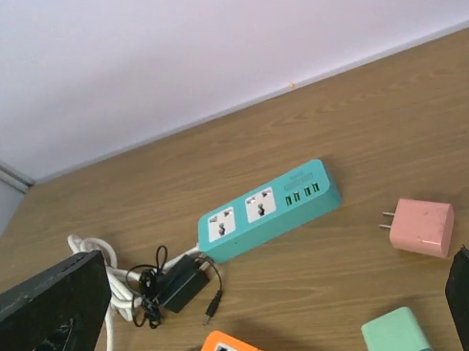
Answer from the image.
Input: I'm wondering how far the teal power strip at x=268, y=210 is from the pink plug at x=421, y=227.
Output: 152 millimeters
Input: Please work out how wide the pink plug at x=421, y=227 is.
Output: 47 millimeters
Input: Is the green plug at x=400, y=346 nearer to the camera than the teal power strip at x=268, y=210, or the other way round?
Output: The green plug
